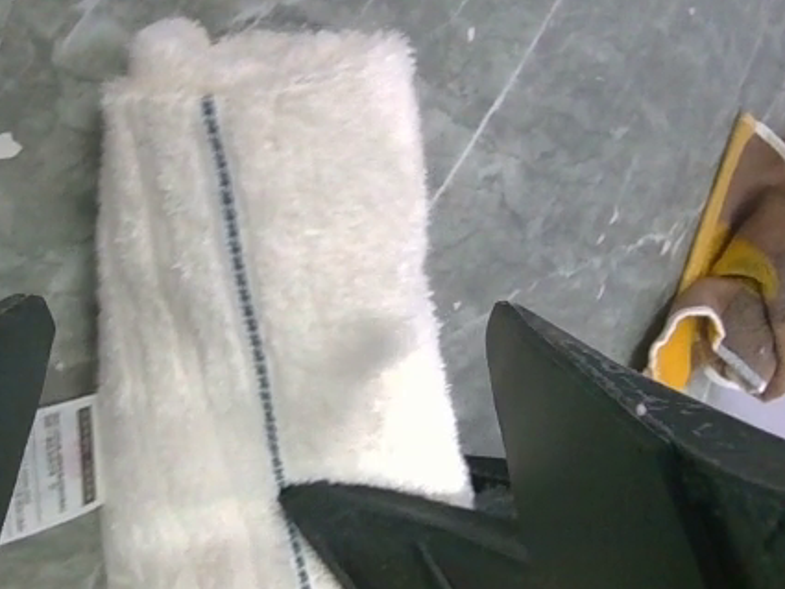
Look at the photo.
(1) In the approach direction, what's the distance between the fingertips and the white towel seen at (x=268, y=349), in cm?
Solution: 1.2 centimetres
